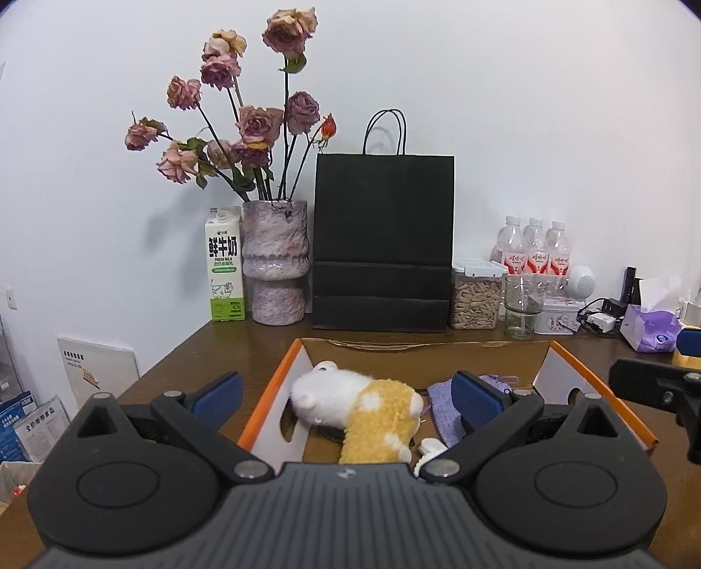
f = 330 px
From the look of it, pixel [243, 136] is 448mm from the camera.
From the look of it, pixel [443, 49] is 560mm from the camera.
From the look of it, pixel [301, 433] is 289mm from the camera.
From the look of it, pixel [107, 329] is 801mm from the camera.
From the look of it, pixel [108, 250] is 739mm from the camera.
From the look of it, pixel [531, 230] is 631mm from the camera.
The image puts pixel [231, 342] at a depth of 549mm.
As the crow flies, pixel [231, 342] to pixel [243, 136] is 347mm.
